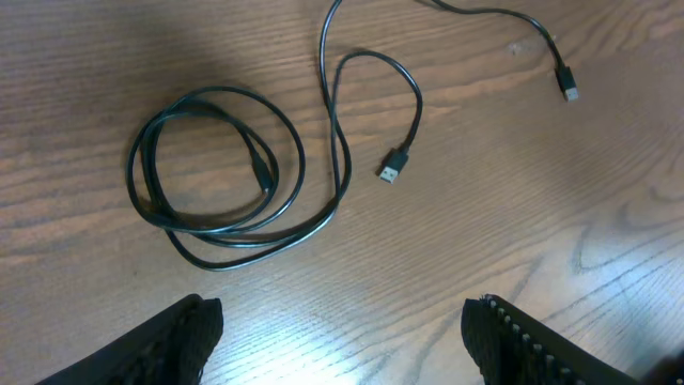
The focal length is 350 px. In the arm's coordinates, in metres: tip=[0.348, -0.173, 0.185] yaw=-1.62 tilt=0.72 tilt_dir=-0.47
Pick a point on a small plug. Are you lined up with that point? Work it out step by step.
Small plug: at (398, 156)
Going straight down, the gripper lands at: (260, 277)
Error right in the picture ≈ 0.117 m
Error up in the picture ≈ 0.107 m
Picture right, in the arm's axes = (cos(yaw), sin(yaw)) = (cos(-1.62), sin(-1.62)) = (-0.049, -0.999)
Picture up, in the arm's axes = (-sin(yaw), cos(yaw)) = (0.999, -0.049)
Move = error right · picture right + error up · picture up = 0.117 · (-0.049, -0.999) + 0.107 · (0.999, -0.049) = (0.101, -0.122) m
Target = tip + move = (0.348, -0.173) + (0.101, -0.122) = (0.449, -0.295) m
Length of the move = √(0.101² + (-0.122)²) = 0.158 m
Lined up (within 0.02 m)? 0.158 ≥ 0.02, so no
